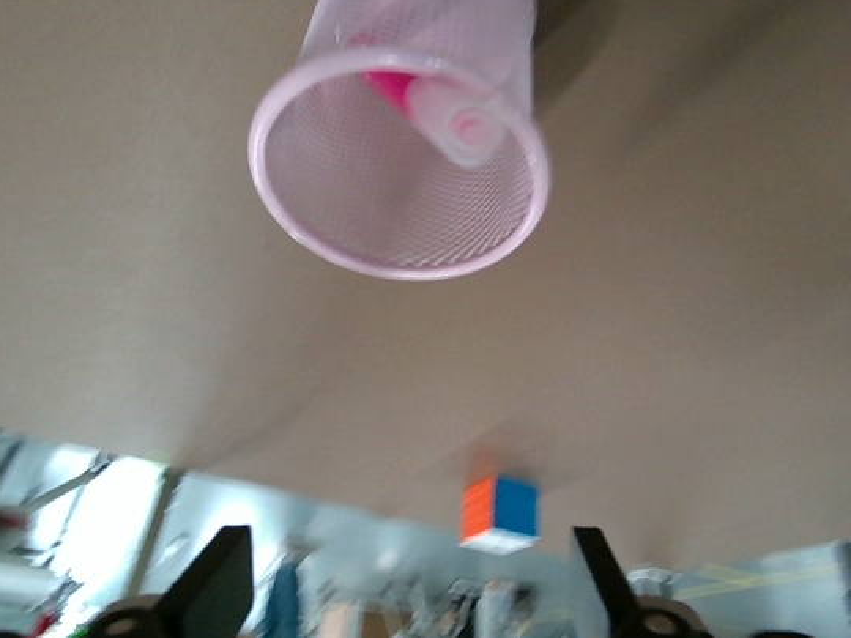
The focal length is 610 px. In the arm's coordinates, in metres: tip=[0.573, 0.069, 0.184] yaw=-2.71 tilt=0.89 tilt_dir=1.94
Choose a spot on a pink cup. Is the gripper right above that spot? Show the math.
Pink cup: at (402, 136)
Spot straight below the gripper: (442, 252)
Offset right in the picture ≈ -0.020 m
Offset up in the picture ≈ 0.011 m
Picture right, in the arm's axes = (cos(yaw), sin(yaw)) = (cos(-2.71), sin(-2.71)) = (-0.908, -0.418)
Picture up, in the arm's axes = (-sin(yaw), cos(yaw)) = (0.418, -0.908)
Move = offset right × picture right + offset up × picture up = -0.020 × (-0.908, -0.418) + 0.011 × (0.418, -0.908) = (0.023, -0.002) m
New position = tip + move = (0.573, 0.069) + (0.023, -0.002) = (0.596, 0.067) m
Length of the move = √(0.023² + (-0.002)²) = 0.023 m
Lined up (within 0.02 m)? 0.023 ≥ 0.02, so no
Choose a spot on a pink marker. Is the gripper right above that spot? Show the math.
Pink marker: at (440, 114)
Spot straight below the gripper: (442, 252)
Offset right in the picture ≈ -0.001 m
Offset up in the picture ≈ 0.040 m
Picture right, in the arm's axes = (cos(yaw), sin(yaw)) = (cos(-2.71), sin(-2.71)) = (-0.908, -0.418)
Picture up, in the arm's axes = (-sin(yaw), cos(yaw)) = (0.418, -0.908)
Move = offset right × picture right + offset up × picture up = -0.001 × (-0.908, -0.418) + 0.040 × (0.418, -0.908) = (0.018, -0.036) m
New position = tip + move = (0.573, 0.069) + (0.018, -0.036) = (0.591, 0.033) m
Length of the move = √(0.018² + (-0.036)²) = 0.040 m
Lined up (within 0.02 m)? 0.040 ≥ 0.02, so no
